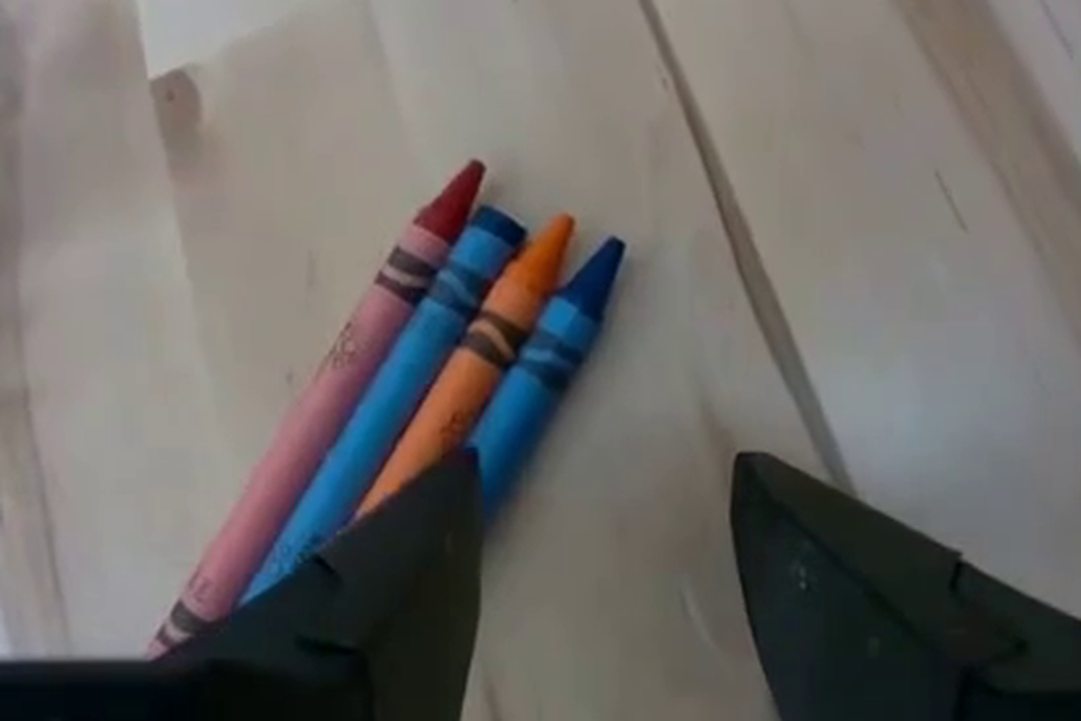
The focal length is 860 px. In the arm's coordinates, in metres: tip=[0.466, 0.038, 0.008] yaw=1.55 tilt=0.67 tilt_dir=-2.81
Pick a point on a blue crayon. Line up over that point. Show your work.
Blue crayon: at (493, 235)
Spot straight below the gripper: (624, 494)
Error right in the picture ~ -0.017 m
Error up in the picture ~ 0.037 m
Picture right, in the arm's axes = (cos(yaw), sin(yaw)) = (cos(1.55), sin(1.55)) = (0.021, 1.000)
Picture up, in the arm's axes = (-sin(yaw), cos(yaw)) = (-1.000, 0.021)
Move = error right * picture right + error up * picture up = -0.017 * (0.021, 1.000) + 0.037 * (-1.000, 0.021) = (-0.037, -0.016) m
Target = tip + move = (0.466, 0.038) + (-0.037, -0.016) = (0.429, 0.022) m
Length of the move = sqrt((-0.037)**2 + (-0.016)**2) = 0.040 m
Lined up to begin with (within 0.02 m)? 0.040 >= 0.02, so no
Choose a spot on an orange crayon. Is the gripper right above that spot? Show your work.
Orange crayon: at (493, 340)
Spot straight below the gripper: (624, 494)
Error right in the picture ~ -0.017 m
Error up in the picture ~ 0.021 m
Picture right, in the arm's axes = (cos(yaw), sin(yaw)) = (cos(1.55), sin(1.55)) = (0.021, 1.000)
Picture up, in the arm's axes = (-sin(yaw), cos(yaw)) = (-1.000, 0.021)
Move = error right * picture right + error up * picture up = -0.017 * (0.021, 1.000) + 0.021 * (-1.000, 0.021) = (-0.021, -0.017) m
Target = tip + move = (0.466, 0.038) + (-0.021, -0.017) = (0.445, 0.021) m
Length of the move = sqrt((-0.021)**2 + (-0.017)**2) = 0.027 m
Lined up (within 0.02 m)? 0.027 >= 0.02, so no
